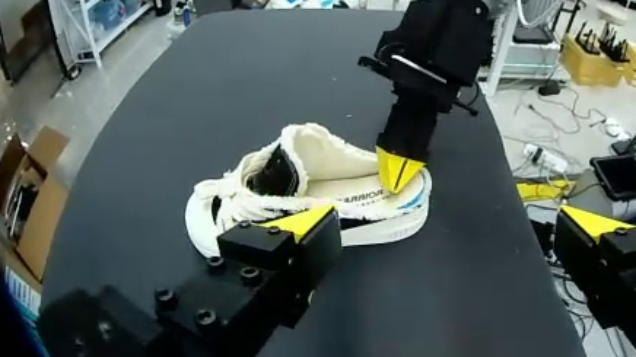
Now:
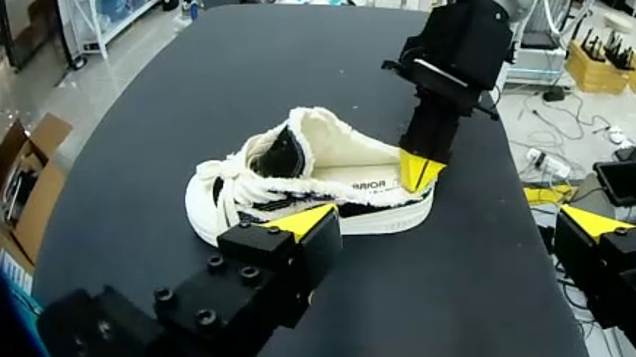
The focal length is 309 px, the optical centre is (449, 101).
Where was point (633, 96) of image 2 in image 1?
[629, 88]
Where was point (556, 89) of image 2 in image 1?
[551, 83]
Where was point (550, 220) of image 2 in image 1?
[549, 216]
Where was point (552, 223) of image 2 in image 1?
[551, 220]
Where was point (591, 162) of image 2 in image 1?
[588, 156]
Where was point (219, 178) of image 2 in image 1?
[217, 197]
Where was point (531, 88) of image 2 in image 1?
[526, 82]
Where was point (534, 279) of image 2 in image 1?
[531, 282]
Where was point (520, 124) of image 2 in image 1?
[515, 120]
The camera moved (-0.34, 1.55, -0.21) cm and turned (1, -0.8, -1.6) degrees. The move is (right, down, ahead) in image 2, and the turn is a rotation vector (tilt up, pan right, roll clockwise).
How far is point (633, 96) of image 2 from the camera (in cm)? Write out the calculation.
In image 1: (629, 88)
Lens distortion: too large to triangulate
Estimated depth ≈ 229.4 cm
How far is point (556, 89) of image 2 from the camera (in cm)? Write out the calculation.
In image 1: (551, 83)
Lens distortion: small
With the camera's turn undone = (551, 83) rotated by (-1, 0.8, 1.6) degrees = (556, 91)
Parallax in y = 91 − 89 = 2 px, too small to triangulate
Estimated depth ≈ 200.9 cm
